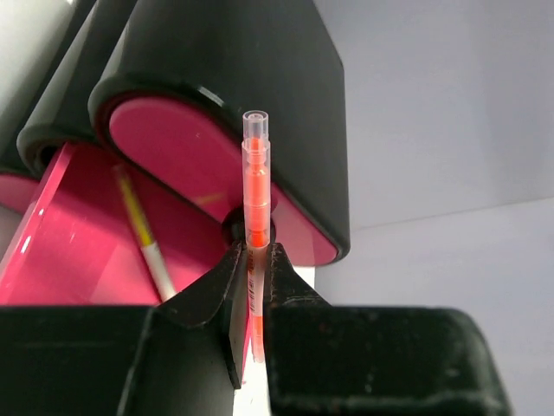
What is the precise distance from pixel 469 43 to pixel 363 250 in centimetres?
41.1

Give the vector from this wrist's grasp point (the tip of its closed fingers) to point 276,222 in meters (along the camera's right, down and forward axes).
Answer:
(0.009, -0.010, 0.045)

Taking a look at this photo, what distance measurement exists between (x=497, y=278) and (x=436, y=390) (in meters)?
0.598

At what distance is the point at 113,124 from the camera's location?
0.467 ft

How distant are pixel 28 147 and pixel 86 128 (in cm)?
3.4

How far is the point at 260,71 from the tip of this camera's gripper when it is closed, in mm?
89

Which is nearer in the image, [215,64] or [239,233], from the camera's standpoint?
[215,64]

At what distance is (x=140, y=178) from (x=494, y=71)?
1.155 feet

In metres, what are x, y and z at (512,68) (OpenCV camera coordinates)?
(0.241, -0.141, 0.334)

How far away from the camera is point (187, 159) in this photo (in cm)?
15.7

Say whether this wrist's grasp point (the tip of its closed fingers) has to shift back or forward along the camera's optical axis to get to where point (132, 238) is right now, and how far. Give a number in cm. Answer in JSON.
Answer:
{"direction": "forward", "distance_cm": 6.9}

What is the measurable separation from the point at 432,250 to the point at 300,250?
450mm

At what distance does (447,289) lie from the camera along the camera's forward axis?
0.546m

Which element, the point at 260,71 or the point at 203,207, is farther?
the point at 203,207

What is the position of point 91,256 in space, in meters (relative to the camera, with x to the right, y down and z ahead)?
(-0.104, 0.026, 0.196)

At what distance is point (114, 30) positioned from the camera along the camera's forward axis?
184 millimetres

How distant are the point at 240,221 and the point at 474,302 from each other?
0.490 metres

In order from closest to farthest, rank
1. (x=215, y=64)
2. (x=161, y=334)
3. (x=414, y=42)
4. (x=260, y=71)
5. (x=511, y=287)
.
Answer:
(x=161, y=334) → (x=215, y=64) → (x=260, y=71) → (x=414, y=42) → (x=511, y=287)

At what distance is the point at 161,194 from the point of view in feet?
0.762

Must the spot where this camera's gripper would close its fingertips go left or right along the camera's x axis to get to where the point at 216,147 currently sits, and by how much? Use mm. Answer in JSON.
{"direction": "left", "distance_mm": 18}

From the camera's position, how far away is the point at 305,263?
24.2cm

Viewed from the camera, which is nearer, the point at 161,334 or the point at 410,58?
the point at 161,334

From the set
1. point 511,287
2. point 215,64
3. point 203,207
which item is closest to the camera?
point 215,64

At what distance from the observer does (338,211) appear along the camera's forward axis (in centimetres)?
21.4

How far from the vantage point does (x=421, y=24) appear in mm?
308

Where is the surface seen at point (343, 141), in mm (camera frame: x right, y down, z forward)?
(54, -52, 255)

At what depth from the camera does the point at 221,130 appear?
14.1 centimetres
